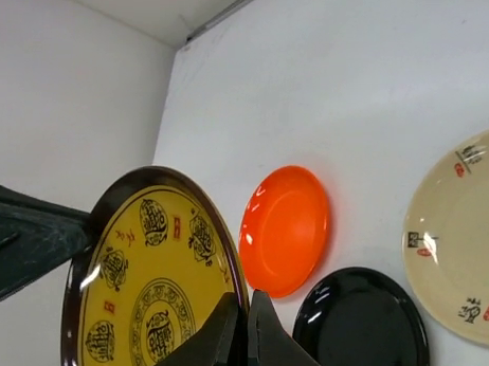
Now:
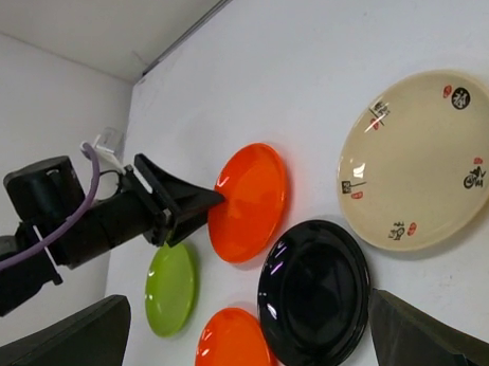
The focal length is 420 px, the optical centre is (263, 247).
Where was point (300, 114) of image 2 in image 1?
[364, 132]
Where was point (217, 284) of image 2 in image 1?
hidden
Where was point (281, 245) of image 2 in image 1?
[323, 290]
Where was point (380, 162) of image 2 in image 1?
[460, 220]
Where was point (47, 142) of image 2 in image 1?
[80, 108]
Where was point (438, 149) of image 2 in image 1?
out of view
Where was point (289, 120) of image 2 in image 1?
[351, 135]
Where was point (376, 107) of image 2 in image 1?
[465, 151]
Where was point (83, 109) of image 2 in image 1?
[120, 74]
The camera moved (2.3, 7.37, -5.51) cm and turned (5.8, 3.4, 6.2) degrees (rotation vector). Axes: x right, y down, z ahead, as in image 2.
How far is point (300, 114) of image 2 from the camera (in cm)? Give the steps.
Match in image 1: (364, 132)
Lens distortion: small
With the camera's turn undone = (364, 132) rotated by (-5.8, -3.4, -6.2) degrees = (326, 169)
Parallax in y = 169 - 114 = 55 px
Pixels from centre = 169 - 247 = -78 px
Depth = (focal length * move down - pixels from centre * move ahead) / parallax = (420 * 7.37 - (-78) * (-5.51)) / 55 = (3095.4 - 429.78) / 55 = 2665.62 / 55 = 48.5 cm
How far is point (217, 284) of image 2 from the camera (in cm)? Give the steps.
Match in image 1: hidden, so can't triangulate
Estimated depth: about 56.5 cm
